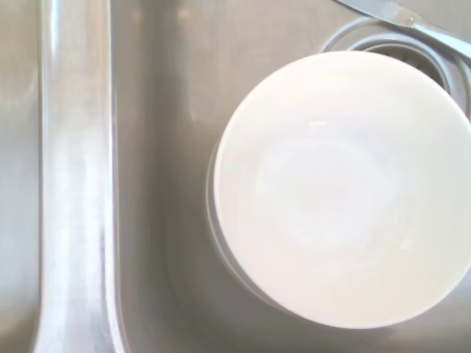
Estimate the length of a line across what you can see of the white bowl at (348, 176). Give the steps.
Actual size ≈ 15.6 cm
Edges: (348, 51), (348, 327)
Size in pixels = 327 − 51 = 276 px
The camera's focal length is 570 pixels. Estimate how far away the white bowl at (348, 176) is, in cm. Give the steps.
Depth = focal length × actual size ÷ size in pixels = 570 × 15.6 ÷ 276 = 32.2 cm
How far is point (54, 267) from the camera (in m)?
0.223
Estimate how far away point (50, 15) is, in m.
0.231
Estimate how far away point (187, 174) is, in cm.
42.6
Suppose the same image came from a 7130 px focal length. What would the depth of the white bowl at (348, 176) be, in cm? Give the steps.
Depth = focal length × actual size ÷ size in pixels = 7130 × 15.6 ÷ 276 = 403.0 cm
